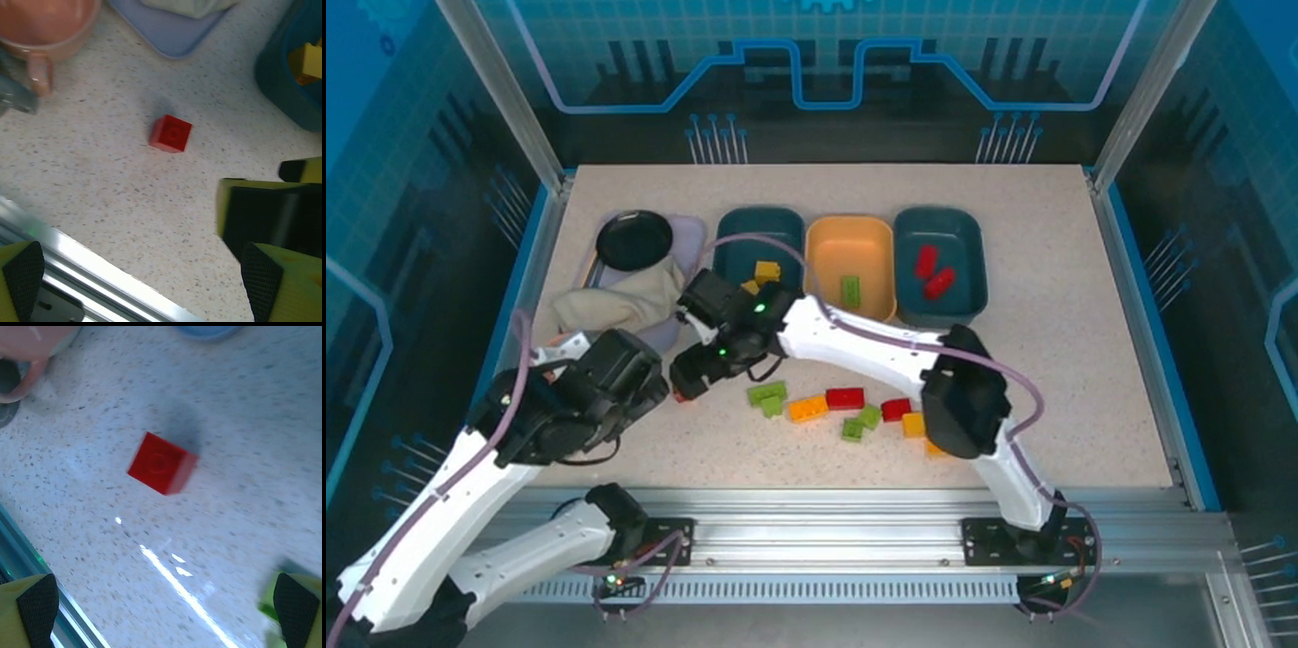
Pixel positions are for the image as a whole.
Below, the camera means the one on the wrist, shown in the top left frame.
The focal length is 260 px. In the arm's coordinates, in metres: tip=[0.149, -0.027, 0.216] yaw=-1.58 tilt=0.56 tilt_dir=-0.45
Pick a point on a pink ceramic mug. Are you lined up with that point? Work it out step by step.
Pink ceramic mug: at (38, 27)
Spot straight below the gripper: (95, 195)
Error right in the image ~ -0.064 m
Error up in the image ~ 0.183 m
Image right, in the arm's axes = (cos(yaw), sin(yaw)) = (cos(-1.58), sin(-1.58)) = (-0.009, -1.000)
Image up, in the arm's axes = (-sin(yaw), cos(yaw)) = (1.000, -0.009)
Move = error right * image right + error up * image up = -0.064 * (-0.009, -1.000) + 0.183 * (1.000, -0.009) = (0.184, 0.062) m
New position = tip + move = (0.149, -0.027) + (0.184, 0.062) = (0.333, 0.035) m
Length of the move = sqrt(0.184**2 + 0.062**2) = 0.194 m
Lined up (within 0.02 m)? 0.194 >= 0.02, so no
